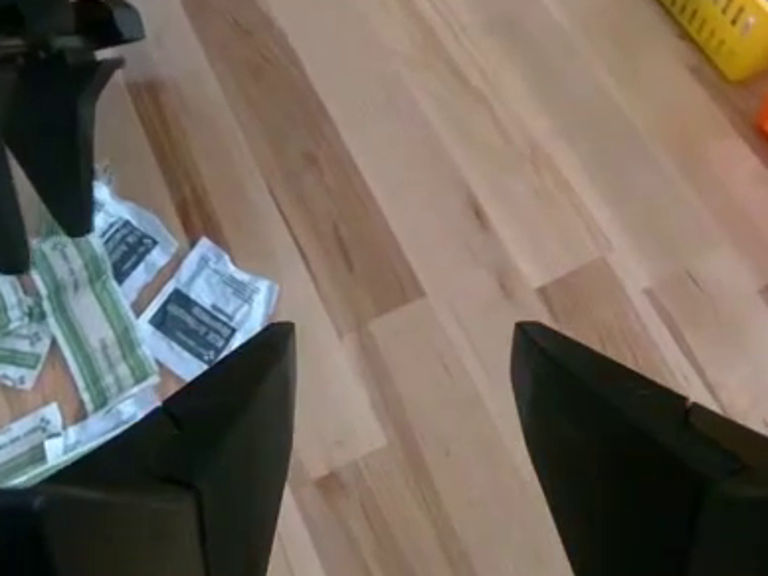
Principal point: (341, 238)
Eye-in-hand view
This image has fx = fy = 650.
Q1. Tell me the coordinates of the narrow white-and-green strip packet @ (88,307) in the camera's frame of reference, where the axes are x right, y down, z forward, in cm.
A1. (-11.6, 3.2, 28.7)

